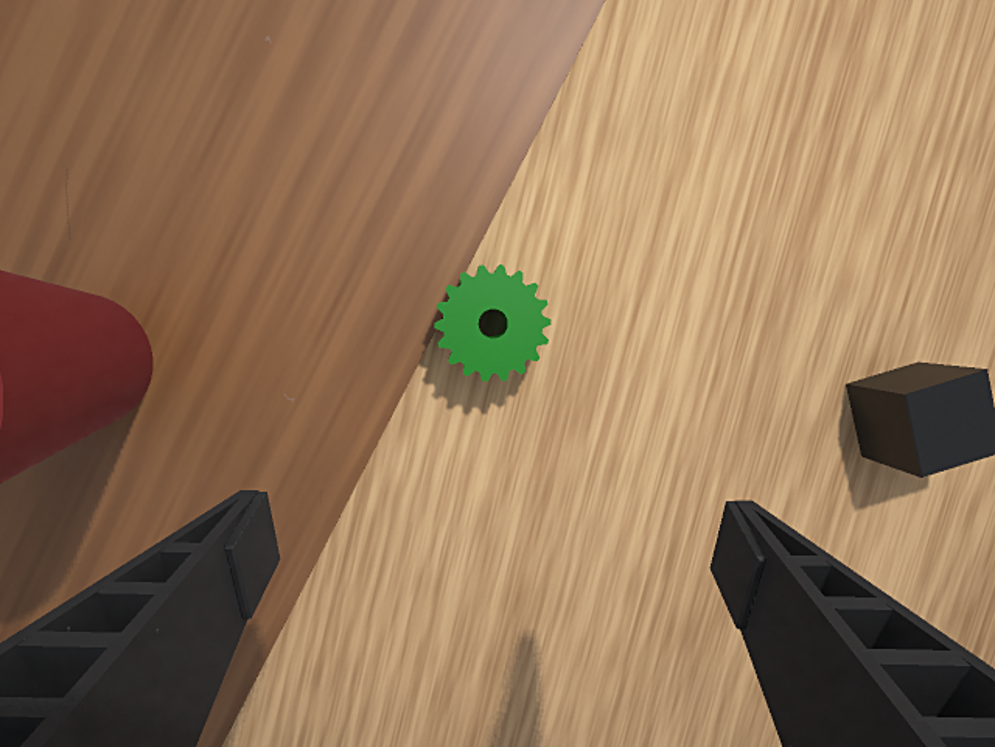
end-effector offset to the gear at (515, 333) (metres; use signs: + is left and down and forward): (-0.01, -0.01, 0.09)
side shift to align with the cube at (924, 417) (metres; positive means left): -0.14
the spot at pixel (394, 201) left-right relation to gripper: left
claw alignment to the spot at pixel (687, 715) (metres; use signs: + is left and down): (-0.08, 0.15)
